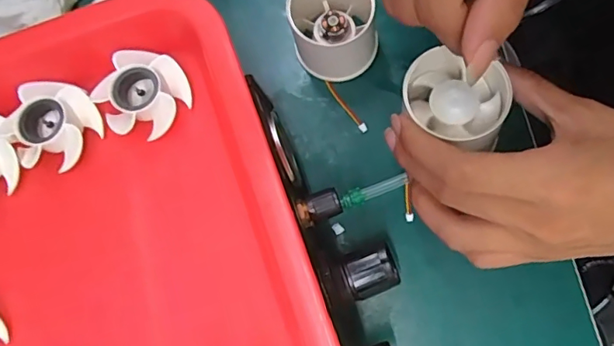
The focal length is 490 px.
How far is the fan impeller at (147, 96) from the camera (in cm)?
24.8
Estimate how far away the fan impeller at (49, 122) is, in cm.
24.5
